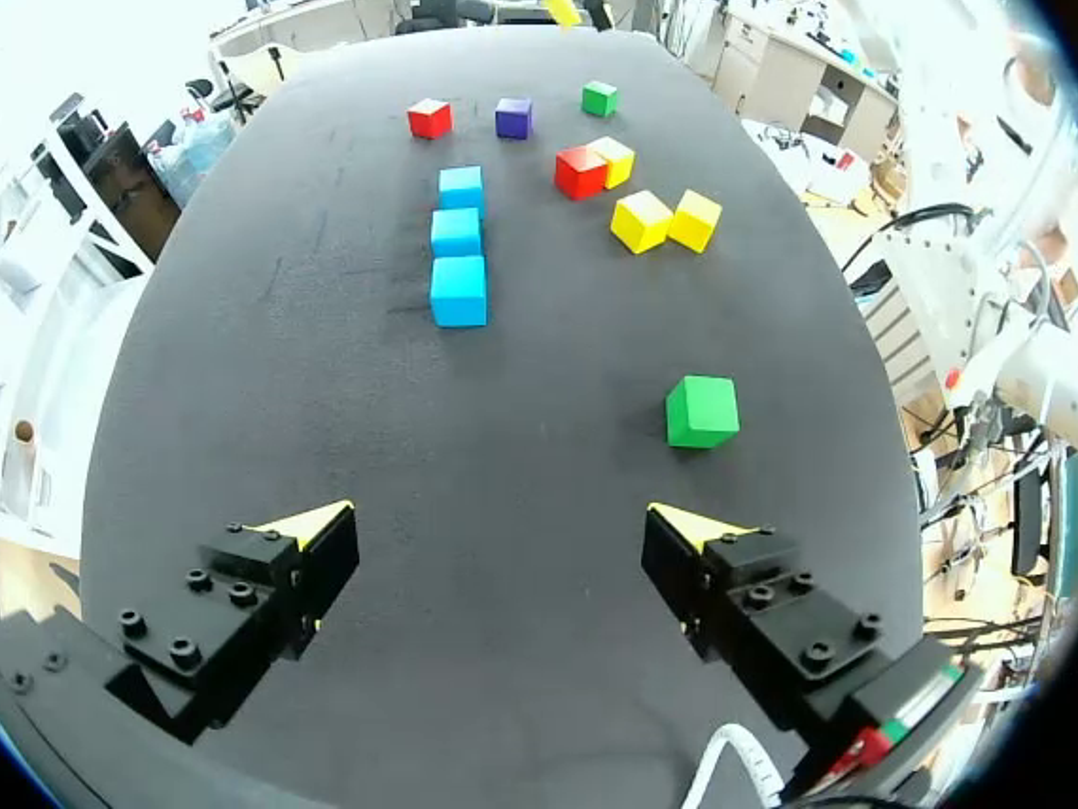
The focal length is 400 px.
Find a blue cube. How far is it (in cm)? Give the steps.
Position in the image: (456, 278)
Edge pixels: (458, 258), (458, 326)
Size in pixels = 326 - 258 = 68 px
Actual size ~ 4.0 cm
Distance = focal length * actual size / size in pixels = 400 * 4.0 / 68 = 23.5 cm
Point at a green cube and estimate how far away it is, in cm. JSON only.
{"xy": [700, 407], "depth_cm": 18.4}
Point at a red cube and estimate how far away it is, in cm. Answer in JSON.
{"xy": [579, 167], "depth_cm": 27.3}
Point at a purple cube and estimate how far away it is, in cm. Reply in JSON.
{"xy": [515, 108], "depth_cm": 31.6}
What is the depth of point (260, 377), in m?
0.23
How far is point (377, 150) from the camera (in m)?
0.34
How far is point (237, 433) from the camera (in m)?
0.21
